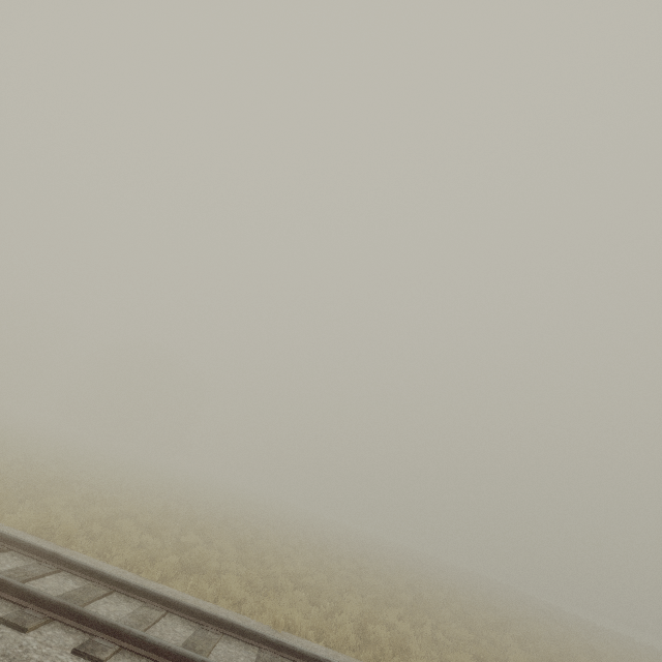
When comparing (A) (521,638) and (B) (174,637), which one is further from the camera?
(A) (521,638)

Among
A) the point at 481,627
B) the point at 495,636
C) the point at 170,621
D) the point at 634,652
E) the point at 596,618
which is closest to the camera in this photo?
the point at 170,621

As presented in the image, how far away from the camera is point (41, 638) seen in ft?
13.8

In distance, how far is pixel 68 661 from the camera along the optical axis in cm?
400

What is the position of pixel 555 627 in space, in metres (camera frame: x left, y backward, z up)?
(-14.32, -21.06, -18.86)

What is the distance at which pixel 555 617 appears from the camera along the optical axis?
2694 centimetres

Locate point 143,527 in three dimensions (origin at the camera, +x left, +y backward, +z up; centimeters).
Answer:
(680, -1199, -710)

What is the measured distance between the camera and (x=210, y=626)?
5.80 metres

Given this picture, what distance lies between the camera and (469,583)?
30.6 metres

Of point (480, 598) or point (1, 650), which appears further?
point (480, 598)

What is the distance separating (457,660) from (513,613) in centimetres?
1557

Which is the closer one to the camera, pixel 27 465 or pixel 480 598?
pixel 27 465

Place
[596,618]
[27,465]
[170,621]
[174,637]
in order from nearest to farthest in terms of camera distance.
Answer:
[174,637]
[170,621]
[27,465]
[596,618]

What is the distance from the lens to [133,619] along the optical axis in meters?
5.26

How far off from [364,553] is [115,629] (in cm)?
2370

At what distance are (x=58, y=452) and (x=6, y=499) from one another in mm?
17402

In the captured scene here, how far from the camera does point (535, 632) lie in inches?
639

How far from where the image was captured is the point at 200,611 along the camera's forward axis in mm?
5895

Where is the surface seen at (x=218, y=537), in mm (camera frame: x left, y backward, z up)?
(4956, -14617, -9113)

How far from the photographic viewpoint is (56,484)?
14141 millimetres
